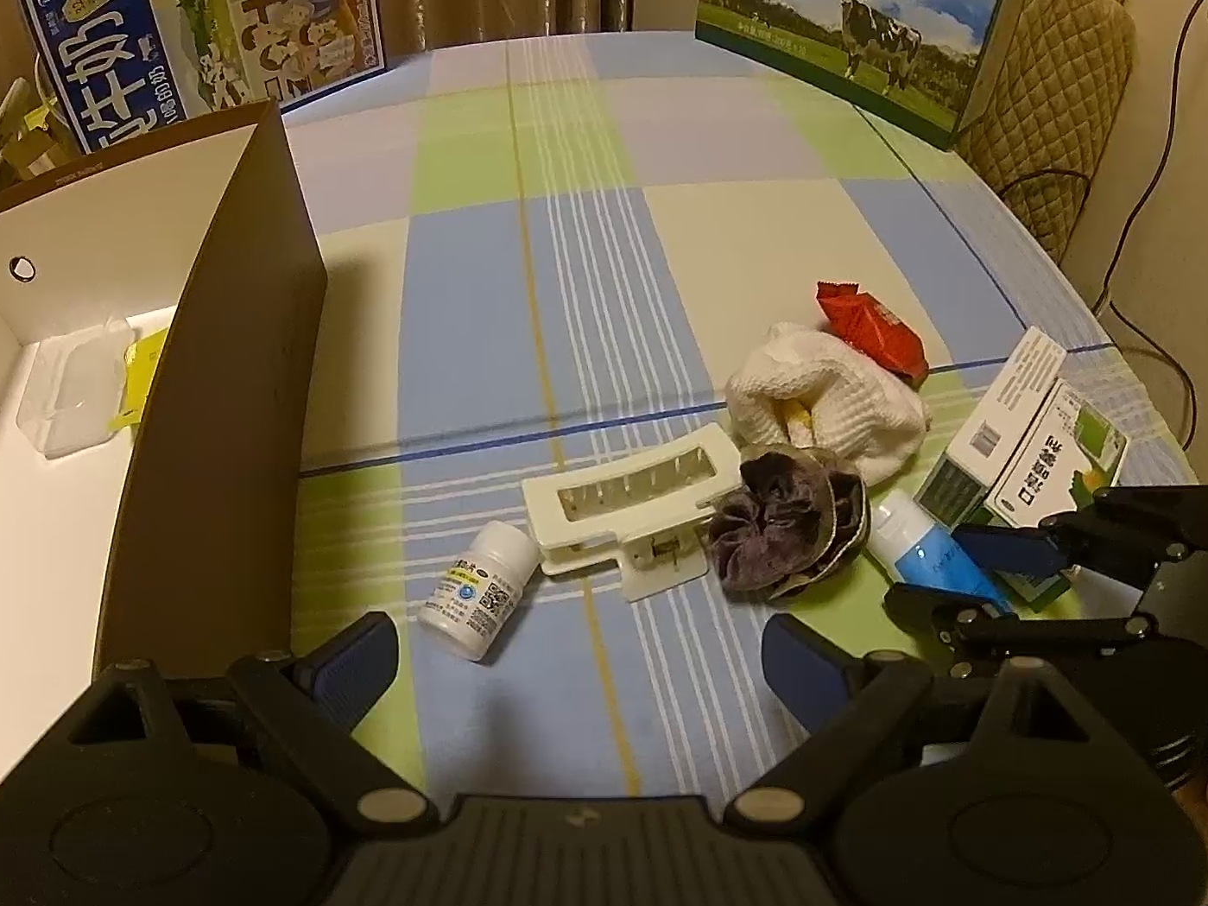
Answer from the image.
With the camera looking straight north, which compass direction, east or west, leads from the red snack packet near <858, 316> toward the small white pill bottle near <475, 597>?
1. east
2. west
2. west
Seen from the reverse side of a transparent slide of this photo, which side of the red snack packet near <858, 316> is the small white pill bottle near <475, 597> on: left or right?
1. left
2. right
2. right
